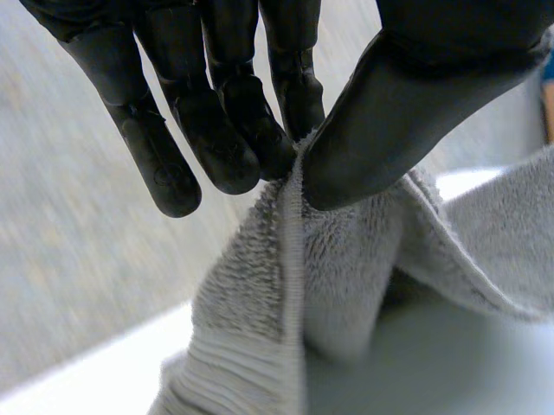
nearer item, point <457, 162> vs point <11, 230>:
point <11, 230>
point <493, 119> vs point <32, 87> depth delta (mm):
563
point <517, 104> depth value (mm):
1115
distance from point <517, 104> to point <347, 13> (mm):
734
point <347, 13> observed depth (mm):
760
